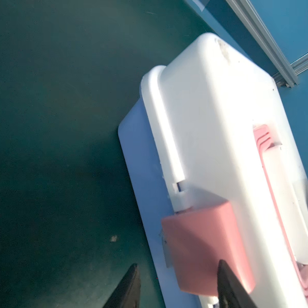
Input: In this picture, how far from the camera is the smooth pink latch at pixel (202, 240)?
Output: Looks like 8.9 cm.
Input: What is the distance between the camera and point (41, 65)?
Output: Point (41, 65) sits about 17.1 cm away.
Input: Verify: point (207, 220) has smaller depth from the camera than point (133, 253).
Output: Yes
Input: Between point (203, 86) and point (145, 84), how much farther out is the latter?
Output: My estimate is 2.4 cm.
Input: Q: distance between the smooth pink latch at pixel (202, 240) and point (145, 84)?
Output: About 10.3 cm, straight-line.
